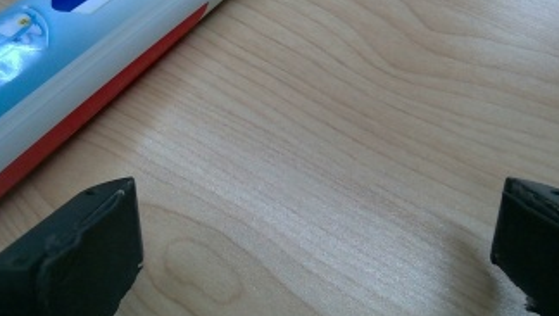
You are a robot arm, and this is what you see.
Input: Camera distance of the spot at pixel column 487, row 88? Use metres.
Output: about 0.132 m
Input: Which object lies further away from the lens, the spot at pixel column 247, row 49 or the toothpaste at column 47, row 73?
Output: the spot at pixel column 247, row 49
Input: Q: distance between the toothpaste at column 47, row 73 and the spot at pixel column 206, row 45? Use metres.
Output: about 0.058 m
Input: Quick one: depth of the spot at pixel column 206, row 145? Use metres.
Output: about 0.125 m
